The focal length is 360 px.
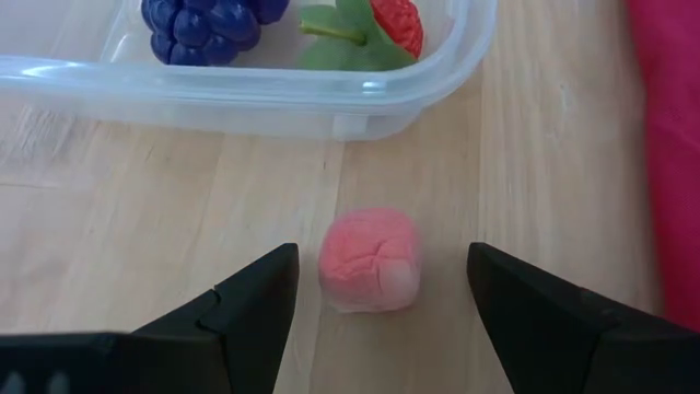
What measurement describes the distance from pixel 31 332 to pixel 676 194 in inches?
8.37

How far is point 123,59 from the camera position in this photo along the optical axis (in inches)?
5.95

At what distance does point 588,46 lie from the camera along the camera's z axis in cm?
13.0

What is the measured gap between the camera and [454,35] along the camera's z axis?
78mm

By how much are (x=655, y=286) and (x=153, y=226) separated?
16.2 centimetres

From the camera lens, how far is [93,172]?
136mm

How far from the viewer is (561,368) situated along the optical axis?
0.065m

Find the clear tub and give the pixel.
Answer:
(328, 104)

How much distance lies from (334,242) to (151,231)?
7.3cm

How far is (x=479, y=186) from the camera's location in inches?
4.64

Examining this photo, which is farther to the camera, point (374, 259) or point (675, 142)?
point (675, 142)

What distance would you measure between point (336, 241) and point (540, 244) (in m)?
0.065

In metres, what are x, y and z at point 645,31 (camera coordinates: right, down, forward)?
(0.103, -0.060, 0.123)

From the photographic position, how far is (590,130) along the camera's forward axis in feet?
0.392

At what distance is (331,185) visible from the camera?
0.123m

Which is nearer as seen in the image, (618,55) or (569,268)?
(569,268)

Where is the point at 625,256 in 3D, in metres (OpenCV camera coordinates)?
(0.082, 0.017, 0.106)

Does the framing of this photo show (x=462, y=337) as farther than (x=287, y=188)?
No
